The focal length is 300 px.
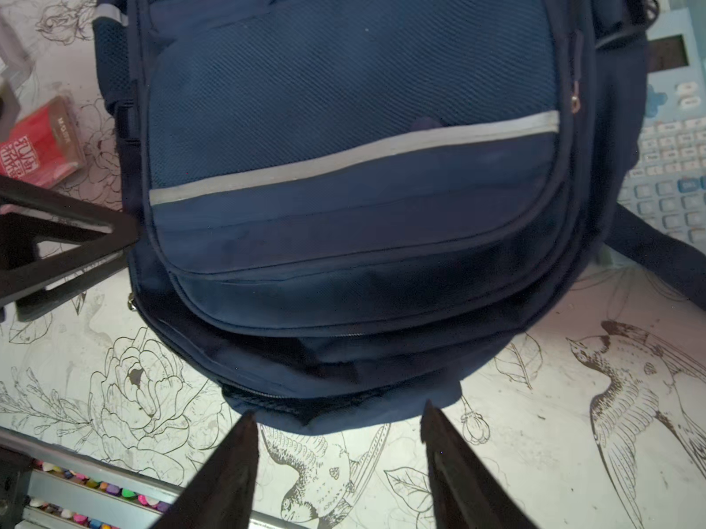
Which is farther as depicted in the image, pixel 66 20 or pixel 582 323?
pixel 66 20

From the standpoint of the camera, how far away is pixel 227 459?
0.237 ft

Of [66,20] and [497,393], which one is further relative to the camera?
[66,20]

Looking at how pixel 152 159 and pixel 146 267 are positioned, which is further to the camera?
pixel 146 267

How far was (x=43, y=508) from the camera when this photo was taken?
0.26 m

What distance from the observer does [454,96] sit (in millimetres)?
142

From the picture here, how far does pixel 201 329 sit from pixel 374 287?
10.6 centimetres

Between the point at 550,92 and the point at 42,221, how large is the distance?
0.908 ft

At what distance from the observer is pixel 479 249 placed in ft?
0.48

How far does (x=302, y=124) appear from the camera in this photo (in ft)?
0.51

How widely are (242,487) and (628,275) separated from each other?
268mm

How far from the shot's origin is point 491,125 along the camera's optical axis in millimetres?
137

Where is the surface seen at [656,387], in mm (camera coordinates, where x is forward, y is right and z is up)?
(214, 206, -78)

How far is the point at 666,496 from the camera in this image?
0.21 meters

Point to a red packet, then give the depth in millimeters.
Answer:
(34, 147), 270 millimeters

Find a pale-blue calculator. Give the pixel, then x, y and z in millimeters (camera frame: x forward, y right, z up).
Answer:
[680, 160], at (206, 217, 65)

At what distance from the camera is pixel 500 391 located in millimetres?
224

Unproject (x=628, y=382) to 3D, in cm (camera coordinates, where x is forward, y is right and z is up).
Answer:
(21.6, 18.9, -7.6)

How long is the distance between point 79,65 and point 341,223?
338 mm
